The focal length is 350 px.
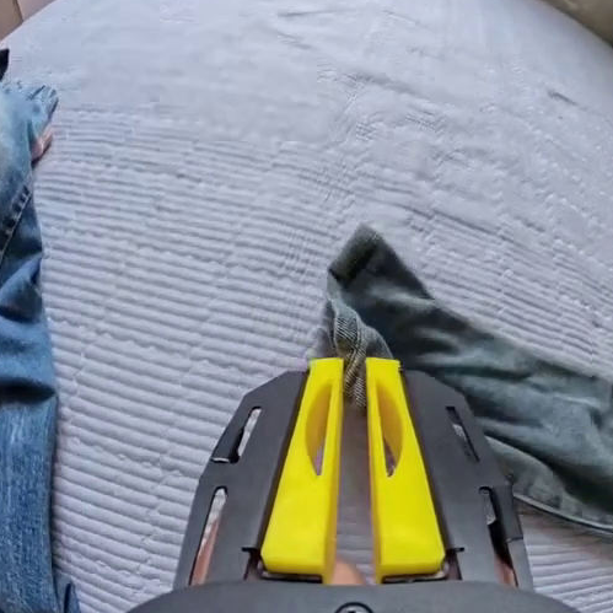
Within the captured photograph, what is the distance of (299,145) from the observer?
0.326 metres

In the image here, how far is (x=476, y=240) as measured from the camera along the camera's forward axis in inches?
12.05

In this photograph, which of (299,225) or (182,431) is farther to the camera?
(299,225)

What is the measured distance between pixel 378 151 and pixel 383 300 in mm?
175

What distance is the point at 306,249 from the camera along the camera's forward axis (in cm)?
27.7

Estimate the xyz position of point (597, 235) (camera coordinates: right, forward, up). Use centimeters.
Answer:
(37.5, 34.8, 10.8)

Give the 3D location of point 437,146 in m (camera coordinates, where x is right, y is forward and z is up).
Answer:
(0.142, 0.355, 0.186)

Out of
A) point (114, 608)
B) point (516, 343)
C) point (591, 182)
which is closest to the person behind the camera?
point (114, 608)

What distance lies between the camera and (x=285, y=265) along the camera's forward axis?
0.884 feet

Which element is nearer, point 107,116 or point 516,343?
point 516,343

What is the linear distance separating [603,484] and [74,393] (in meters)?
0.429

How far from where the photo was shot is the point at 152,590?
0.536 ft

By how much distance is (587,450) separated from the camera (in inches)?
8.24

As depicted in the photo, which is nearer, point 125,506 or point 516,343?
point 125,506

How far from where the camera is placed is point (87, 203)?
27.9cm

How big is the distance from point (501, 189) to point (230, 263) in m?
0.304

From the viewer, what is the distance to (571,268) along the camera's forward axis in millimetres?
315

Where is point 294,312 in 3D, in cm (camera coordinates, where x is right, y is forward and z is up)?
(-0.9, 25.4, -0.4)

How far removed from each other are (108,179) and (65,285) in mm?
108

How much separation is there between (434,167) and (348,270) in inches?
6.87

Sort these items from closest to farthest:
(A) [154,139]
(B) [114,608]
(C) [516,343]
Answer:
(B) [114,608]
(C) [516,343]
(A) [154,139]

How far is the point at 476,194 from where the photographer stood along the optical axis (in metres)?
0.332

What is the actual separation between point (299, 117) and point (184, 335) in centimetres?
25.5
